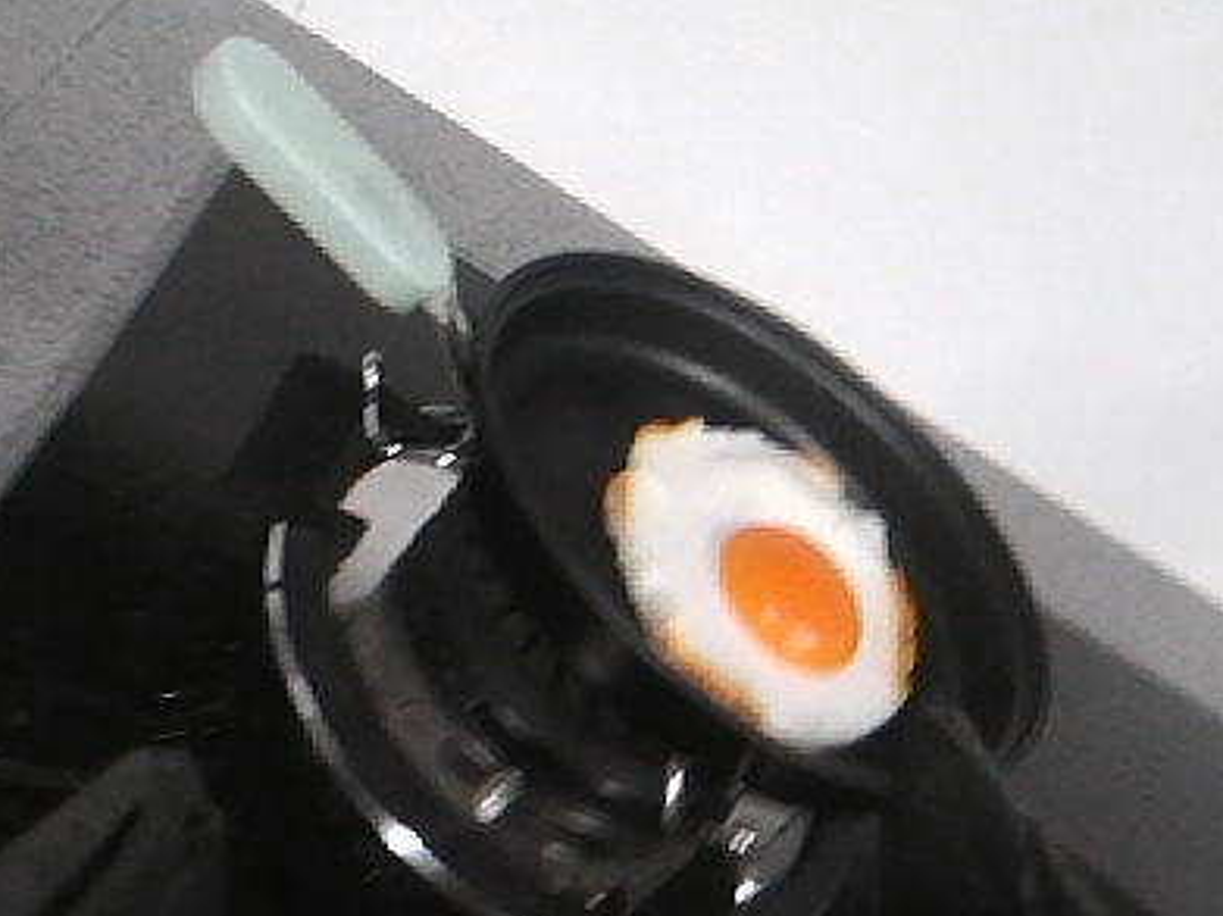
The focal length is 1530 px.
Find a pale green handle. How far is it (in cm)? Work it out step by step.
Position in the image: (320, 170)
Endpoints: (204, 57), (445, 298)
Span in pixels = sqrt((445 - 204)^2 + (298 - 57)^2) = 341 px
Real span ≈ 6.7 cm
Distance = focal length * real span / span in pixels = 1530 * 6.7 / 341 = 30.1 cm
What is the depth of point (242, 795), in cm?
32.8
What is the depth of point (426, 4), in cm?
58.6
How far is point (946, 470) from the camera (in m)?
0.424
